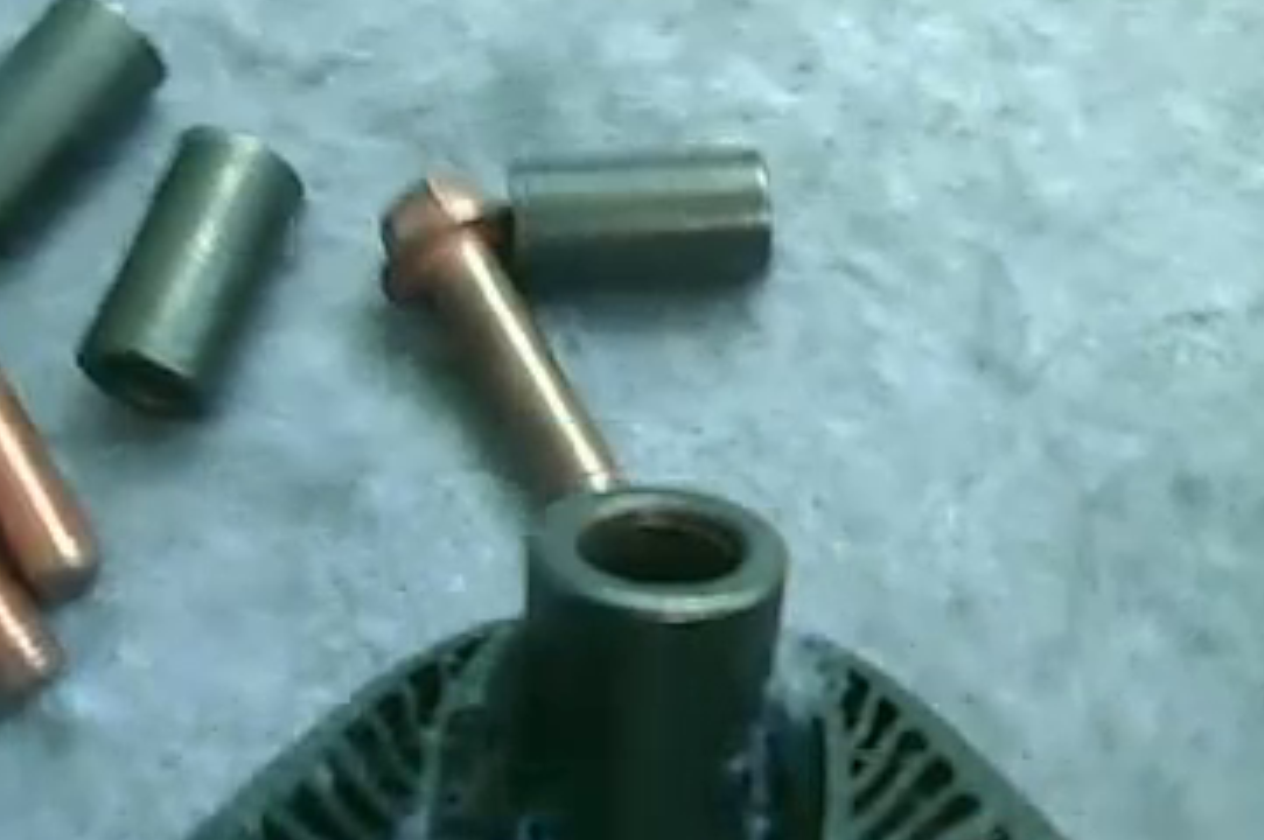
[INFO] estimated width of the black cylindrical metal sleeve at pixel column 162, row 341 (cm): 1.7
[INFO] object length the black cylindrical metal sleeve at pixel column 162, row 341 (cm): 3.8
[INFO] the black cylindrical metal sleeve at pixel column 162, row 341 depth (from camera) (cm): 19.3
